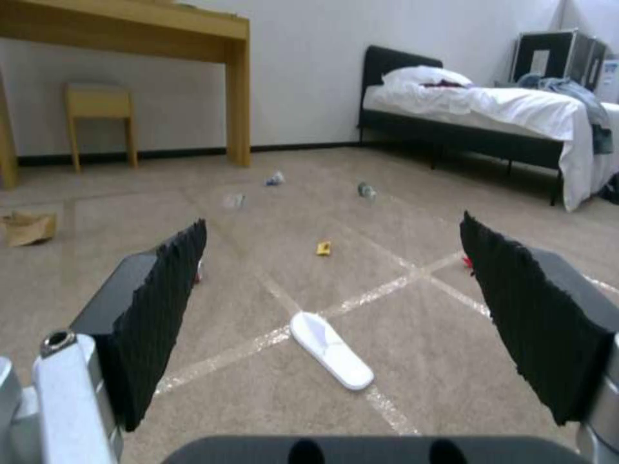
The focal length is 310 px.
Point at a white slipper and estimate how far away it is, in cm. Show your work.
Pixel: (331, 348)
Endpoints: (294, 314), (367, 387)
Apparent span = sqrt((367 - 294)**2 + (387 - 314)**2) = 103 px
Real span ~ 27.5 cm
Depth = focal length * real span / apparent span = 310 * 27.5 / 103 = 82.8 cm
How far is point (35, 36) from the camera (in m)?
1.813
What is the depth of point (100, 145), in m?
2.175
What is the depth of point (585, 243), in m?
1.630
